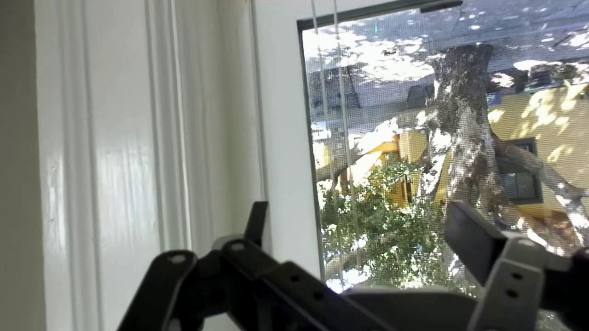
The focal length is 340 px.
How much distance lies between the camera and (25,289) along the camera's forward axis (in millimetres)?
251

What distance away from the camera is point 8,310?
25.4 centimetres

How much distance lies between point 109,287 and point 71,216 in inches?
2.02

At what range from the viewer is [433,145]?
0.777ft

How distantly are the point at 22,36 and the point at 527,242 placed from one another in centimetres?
33.4

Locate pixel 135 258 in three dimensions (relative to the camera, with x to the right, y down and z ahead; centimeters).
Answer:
(-10.0, 5.7, 21.0)

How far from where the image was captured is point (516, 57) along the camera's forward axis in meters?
0.227

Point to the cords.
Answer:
[343, 110]

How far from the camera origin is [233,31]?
24.8 centimetres

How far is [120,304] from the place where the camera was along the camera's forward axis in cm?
21.0

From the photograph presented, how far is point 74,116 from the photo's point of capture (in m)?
0.217

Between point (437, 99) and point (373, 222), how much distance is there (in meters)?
0.097

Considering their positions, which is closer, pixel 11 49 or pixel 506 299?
pixel 506 299

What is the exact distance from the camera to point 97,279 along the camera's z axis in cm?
21.2

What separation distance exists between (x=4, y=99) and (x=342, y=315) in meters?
0.302

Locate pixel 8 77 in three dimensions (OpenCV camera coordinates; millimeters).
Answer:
(-215, -67, 253)

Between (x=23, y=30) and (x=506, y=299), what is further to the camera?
(x=23, y=30)
